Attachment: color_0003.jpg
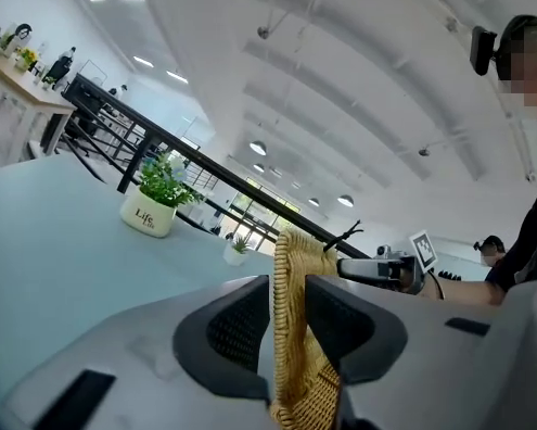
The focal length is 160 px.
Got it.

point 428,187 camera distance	10 feet.
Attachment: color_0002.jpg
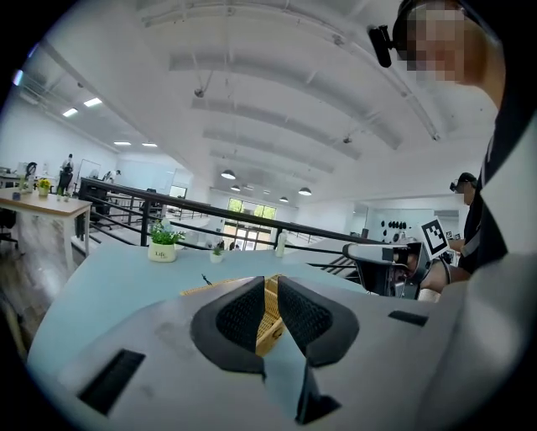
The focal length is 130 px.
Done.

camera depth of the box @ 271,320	1 foot.
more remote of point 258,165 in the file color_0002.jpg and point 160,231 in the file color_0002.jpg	Point 258,165 in the file color_0002.jpg.
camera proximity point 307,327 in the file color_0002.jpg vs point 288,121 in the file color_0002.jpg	Point 307,327 in the file color_0002.jpg.
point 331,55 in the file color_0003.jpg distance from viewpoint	7 feet.
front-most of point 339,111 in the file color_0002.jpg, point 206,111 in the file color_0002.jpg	Point 339,111 in the file color_0002.jpg.
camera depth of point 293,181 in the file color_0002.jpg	22 feet.
